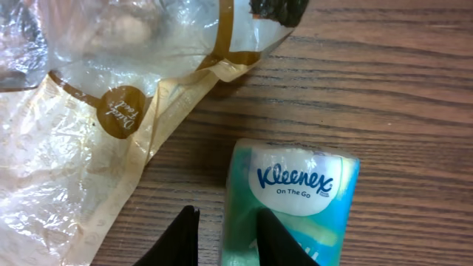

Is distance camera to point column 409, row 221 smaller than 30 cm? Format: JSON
{"result": true}
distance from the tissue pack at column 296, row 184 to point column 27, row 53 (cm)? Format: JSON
{"result_cm": 11.7}
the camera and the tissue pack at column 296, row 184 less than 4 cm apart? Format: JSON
{"result": false}
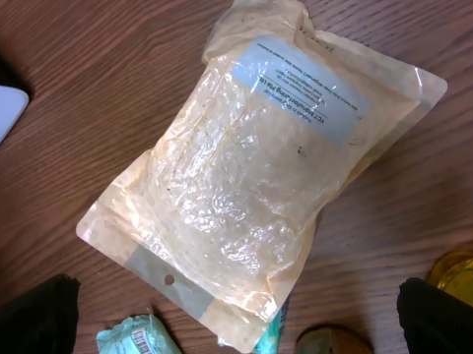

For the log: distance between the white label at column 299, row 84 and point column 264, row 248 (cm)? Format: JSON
{"result_cm": 10.6}
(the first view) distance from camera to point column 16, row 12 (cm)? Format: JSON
{"result_cm": 9.3}
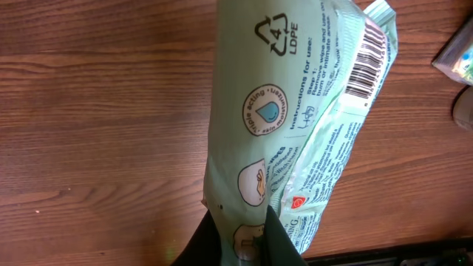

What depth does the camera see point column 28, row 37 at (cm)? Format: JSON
{"result_cm": 21.2}
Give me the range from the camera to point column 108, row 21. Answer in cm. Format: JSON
{"result_cm": 21.2}
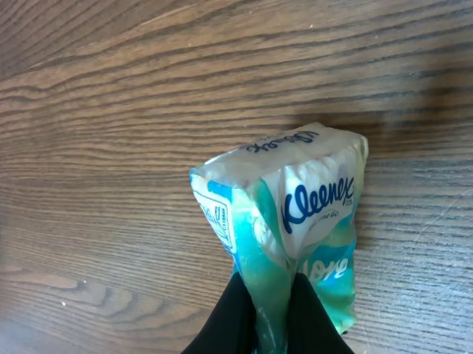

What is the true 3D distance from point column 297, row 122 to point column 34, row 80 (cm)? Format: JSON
{"result_cm": 18.1}
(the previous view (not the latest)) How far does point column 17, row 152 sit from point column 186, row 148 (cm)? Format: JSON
{"result_cm": 18.6}
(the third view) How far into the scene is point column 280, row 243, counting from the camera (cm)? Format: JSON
{"result_cm": 6.4}
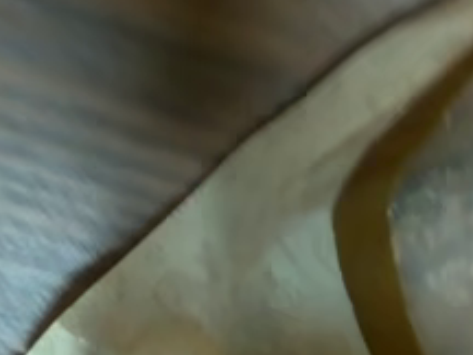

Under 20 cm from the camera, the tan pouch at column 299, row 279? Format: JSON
{"result": true}
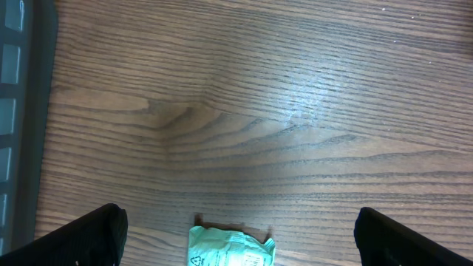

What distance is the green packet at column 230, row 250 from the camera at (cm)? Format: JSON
{"result_cm": 20.9}
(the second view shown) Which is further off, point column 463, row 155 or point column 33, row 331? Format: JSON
{"result": "point column 463, row 155"}
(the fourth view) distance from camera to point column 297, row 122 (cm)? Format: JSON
{"result_cm": 12.9}
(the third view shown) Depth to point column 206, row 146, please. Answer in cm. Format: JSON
{"result_cm": 28.8}
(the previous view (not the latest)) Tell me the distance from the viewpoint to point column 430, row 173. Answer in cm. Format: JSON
{"result_cm": 9.8}
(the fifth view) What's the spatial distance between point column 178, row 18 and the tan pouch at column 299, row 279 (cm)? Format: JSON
{"result_cm": 4.2}
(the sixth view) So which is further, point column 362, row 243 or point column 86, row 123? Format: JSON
{"result": "point column 86, row 123"}
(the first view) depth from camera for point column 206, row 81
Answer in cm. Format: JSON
{"result_cm": 10.8}
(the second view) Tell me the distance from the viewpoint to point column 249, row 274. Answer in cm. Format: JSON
{"result_cm": 22.0}
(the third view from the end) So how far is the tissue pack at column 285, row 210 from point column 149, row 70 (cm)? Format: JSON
{"result_cm": 12.1}
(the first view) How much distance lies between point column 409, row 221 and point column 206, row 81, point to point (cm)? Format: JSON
{"result_cm": 12.7}
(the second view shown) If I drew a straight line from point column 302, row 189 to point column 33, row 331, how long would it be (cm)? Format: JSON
{"result_cm": 15.4}
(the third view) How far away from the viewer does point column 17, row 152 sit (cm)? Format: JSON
{"result_cm": 26.4}
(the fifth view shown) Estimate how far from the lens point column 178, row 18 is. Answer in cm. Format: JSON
{"result_cm": 8.7}
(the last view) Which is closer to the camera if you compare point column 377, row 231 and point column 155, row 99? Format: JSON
{"result": "point column 377, row 231"}
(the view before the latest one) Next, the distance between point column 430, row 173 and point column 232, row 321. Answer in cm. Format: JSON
{"result_cm": 3.5}
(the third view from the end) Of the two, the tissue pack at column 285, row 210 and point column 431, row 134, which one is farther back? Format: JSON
{"result": "point column 431, row 134"}
